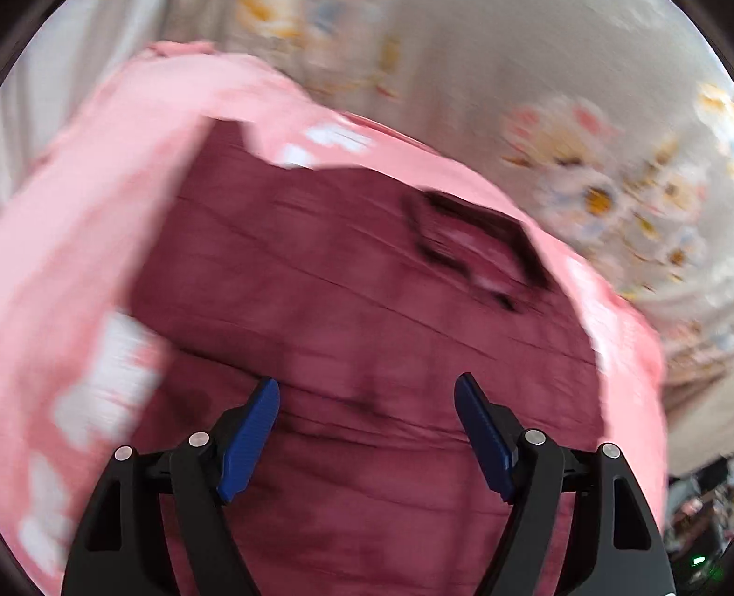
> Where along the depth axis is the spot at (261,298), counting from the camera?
About 21.8 centimeters.
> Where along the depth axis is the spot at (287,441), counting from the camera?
About 16.4 centimeters.
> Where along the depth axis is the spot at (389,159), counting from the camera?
About 42.5 centimeters.
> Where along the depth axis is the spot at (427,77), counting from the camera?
About 35.7 centimeters.
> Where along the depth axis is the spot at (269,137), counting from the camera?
About 33.6 centimeters.
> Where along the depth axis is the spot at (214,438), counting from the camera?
About 6.9 centimeters.
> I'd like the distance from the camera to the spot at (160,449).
12.5 centimeters from the camera.
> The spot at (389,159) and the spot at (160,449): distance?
That's roughly 46.4 centimeters.
